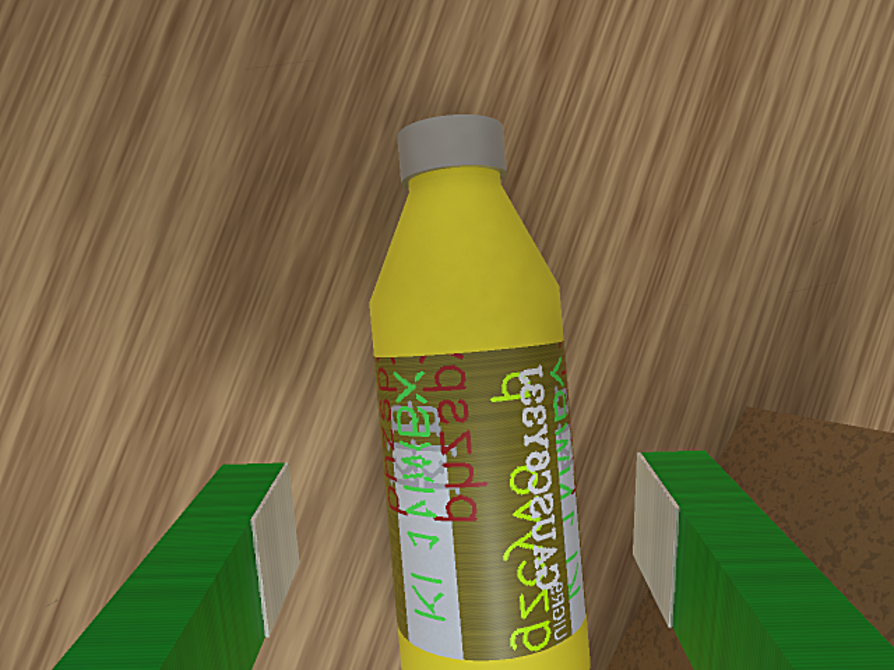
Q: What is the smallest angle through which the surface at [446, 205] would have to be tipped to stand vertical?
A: 58 degrees.
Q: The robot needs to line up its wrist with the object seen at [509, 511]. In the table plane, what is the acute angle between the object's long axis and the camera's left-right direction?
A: 85 degrees.
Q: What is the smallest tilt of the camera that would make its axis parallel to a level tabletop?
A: 81 degrees.
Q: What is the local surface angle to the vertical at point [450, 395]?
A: 67 degrees.
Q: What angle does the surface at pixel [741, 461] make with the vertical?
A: 0 degrees.
